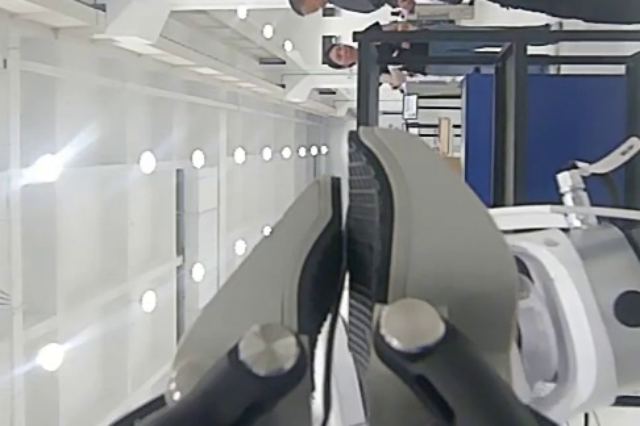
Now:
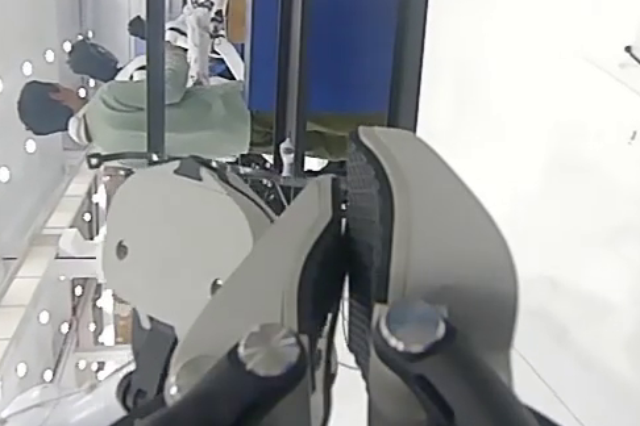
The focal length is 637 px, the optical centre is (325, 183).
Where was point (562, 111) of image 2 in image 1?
out of view
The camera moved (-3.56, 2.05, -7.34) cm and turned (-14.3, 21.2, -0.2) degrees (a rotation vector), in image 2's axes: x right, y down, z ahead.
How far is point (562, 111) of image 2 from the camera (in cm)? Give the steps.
In image 1: out of view, so can't triangulate
Estimated depth: about 56.6 cm
